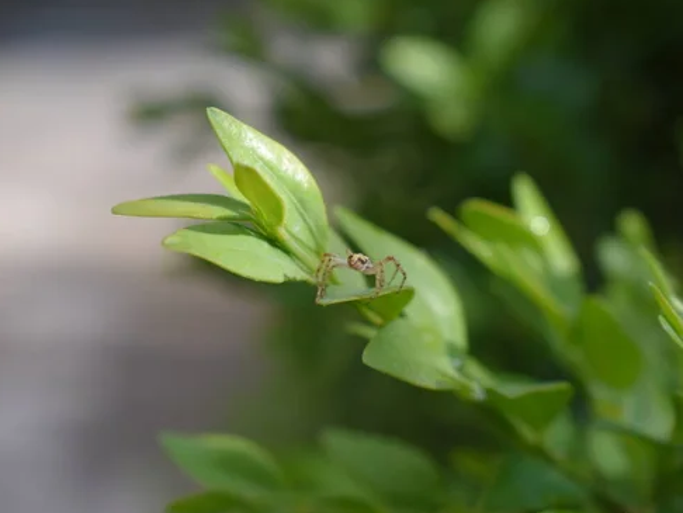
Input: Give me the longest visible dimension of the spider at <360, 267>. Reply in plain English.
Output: Probably 11 mm.
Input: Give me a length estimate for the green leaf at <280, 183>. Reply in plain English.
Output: Around 22 mm, longest side.
